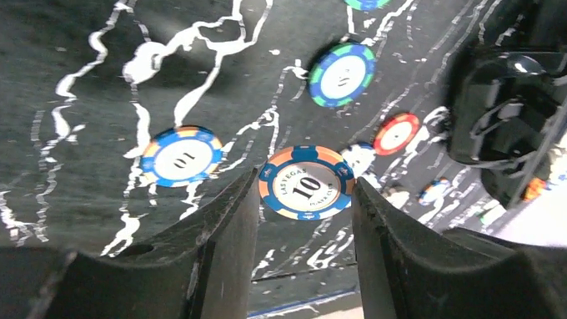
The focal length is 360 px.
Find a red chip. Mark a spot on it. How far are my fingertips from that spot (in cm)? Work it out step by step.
Where the fingertips would meet: at (303, 173), depth ~ 14.9 cm
Red chip: at (398, 130), depth ~ 26.7 cm
Ahead = object depth - fingertip depth = 26.7 - 14.9 = 11.8 cm
Right of the fingertips ~ 6.8 cm
Down from the fingertips ~ -1.8 cm
Distance = sqrt(ahead**2 + right**2 + down**2) = sqrt(11.8**2 + 6.8**2 + (-1.8)**2) = 13.7 cm
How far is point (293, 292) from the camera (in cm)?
40.0
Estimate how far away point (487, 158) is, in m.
0.32
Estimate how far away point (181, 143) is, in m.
0.18
